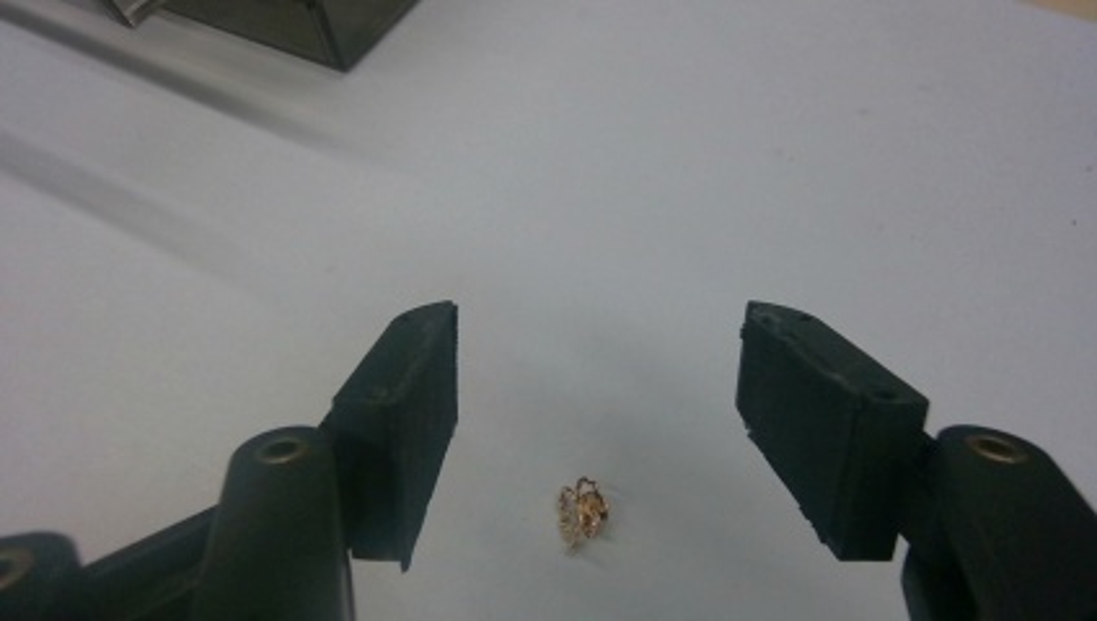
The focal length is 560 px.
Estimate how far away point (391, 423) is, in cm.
6.7
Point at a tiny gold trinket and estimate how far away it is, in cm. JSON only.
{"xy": [586, 511], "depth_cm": 15.8}
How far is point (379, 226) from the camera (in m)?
0.23
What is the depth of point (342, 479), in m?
0.07
